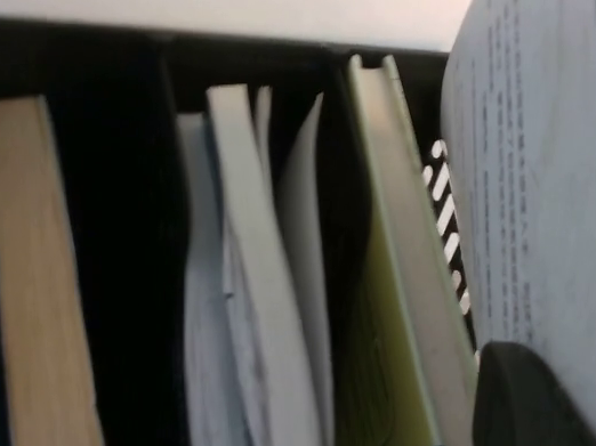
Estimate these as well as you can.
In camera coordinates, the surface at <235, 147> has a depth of 238 millimetres.
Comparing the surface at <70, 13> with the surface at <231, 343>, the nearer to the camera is the surface at <231, 343>.
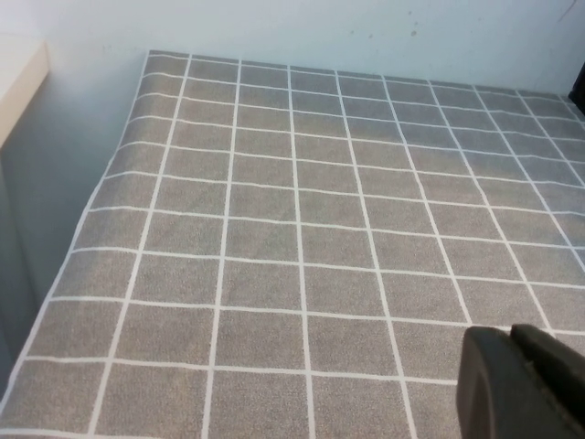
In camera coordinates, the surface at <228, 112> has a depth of 495 millimetres.
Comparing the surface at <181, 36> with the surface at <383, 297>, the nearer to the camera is the surface at <383, 297>.
